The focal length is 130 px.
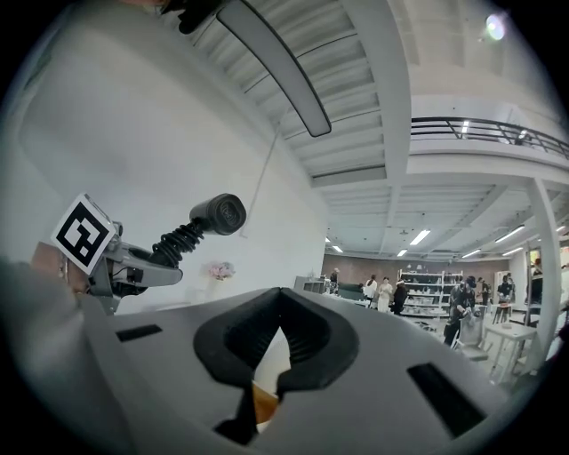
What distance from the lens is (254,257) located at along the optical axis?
3.834ft

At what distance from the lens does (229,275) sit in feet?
2.538

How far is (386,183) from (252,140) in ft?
5.714

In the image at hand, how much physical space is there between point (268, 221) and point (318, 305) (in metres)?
1.250

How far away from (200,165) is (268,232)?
82.1cm

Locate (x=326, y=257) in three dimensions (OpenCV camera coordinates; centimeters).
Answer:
(212.5, 159.3, 632.5)

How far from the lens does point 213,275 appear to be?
28.56 inches

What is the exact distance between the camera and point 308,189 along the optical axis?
205.1cm

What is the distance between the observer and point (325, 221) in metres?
2.710

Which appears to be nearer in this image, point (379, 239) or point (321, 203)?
point (321, 203)

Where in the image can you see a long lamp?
(271, 63)

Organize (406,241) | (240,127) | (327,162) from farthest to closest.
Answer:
1. (406,241)
2. (327,162)
3. (240,127)

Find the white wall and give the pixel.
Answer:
(143,134)

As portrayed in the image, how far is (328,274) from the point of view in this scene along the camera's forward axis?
19.757ft

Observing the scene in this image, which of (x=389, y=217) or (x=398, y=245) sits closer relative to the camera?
(x=389, y=217)

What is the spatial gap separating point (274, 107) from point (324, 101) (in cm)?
52.3

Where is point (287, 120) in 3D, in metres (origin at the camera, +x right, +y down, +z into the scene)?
(0.048, -1.161, 1.276)

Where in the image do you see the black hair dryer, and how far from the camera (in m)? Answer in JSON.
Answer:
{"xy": [220, 214], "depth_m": 0.198}

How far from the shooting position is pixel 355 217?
3.100 meters

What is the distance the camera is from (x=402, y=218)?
2.518m
